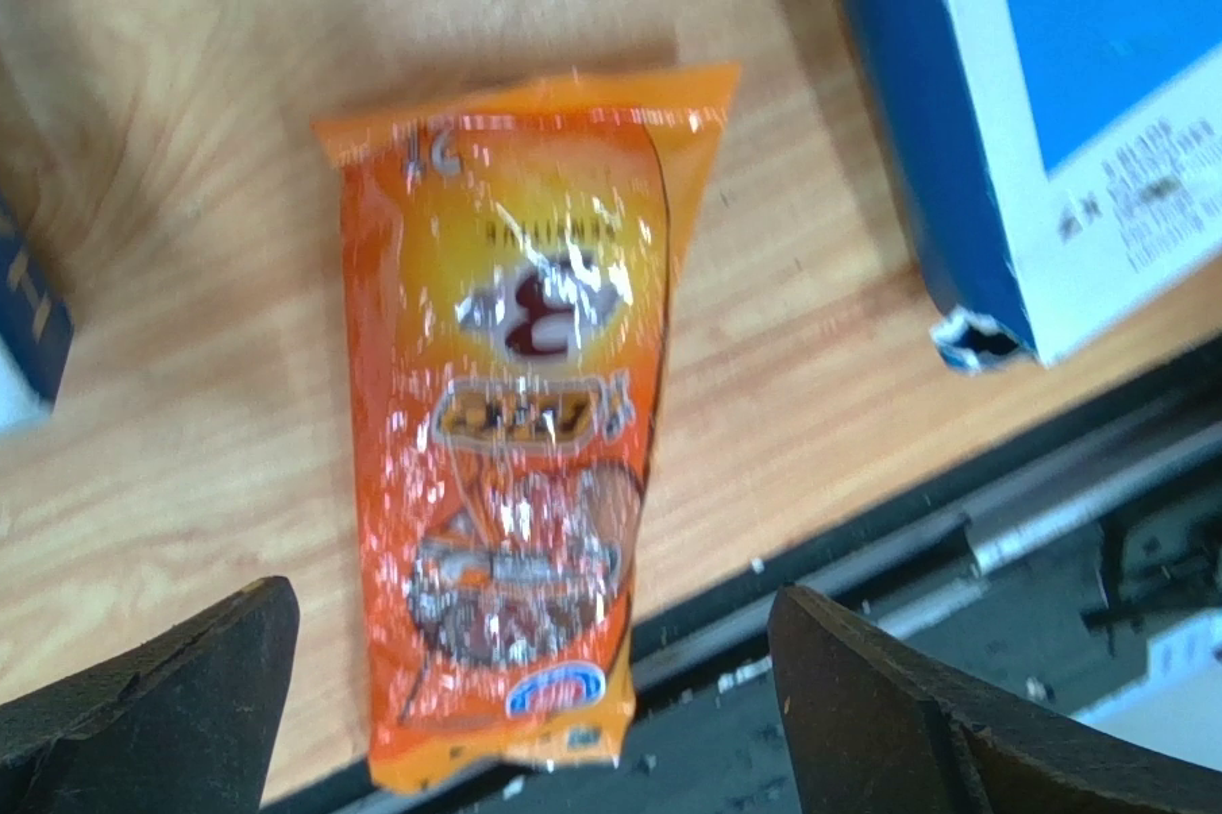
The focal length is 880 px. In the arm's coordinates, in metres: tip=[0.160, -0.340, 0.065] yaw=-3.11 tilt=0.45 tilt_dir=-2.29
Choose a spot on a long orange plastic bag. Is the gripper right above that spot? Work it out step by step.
Long orange plastic bag: pixel (521, 186)
Spot straight below the gripper: (479, 499)
Offset right in the image ≈ 0.009 m
Offset up in the image ≈ 0.062 m
Image right, in the arm's axes = (cos(yaw), sin(yaw)) = (cos(-3.11), sin(-3.11)) = (-1.000, -0.032)
Image up, in the arm's axes = (-sin(yaw), cos(yaw)) = (0.032, -1.000)
Move = offset right × image right + offset up × image up = 0.009 × (-1.000, -0.032) + 0.062 × (0.032, -1.000) = (-0.007, -0.062) m
Target = tip + move = (0.160, -0.340) + (-0.007, -0.062) = (0.153, -0.402) m
Distance to move = √((-0.007)² + (-0.062)²) = 0.062 m
Lined up (within 0.02 m)? 0.062 ≥ 0.02, so no
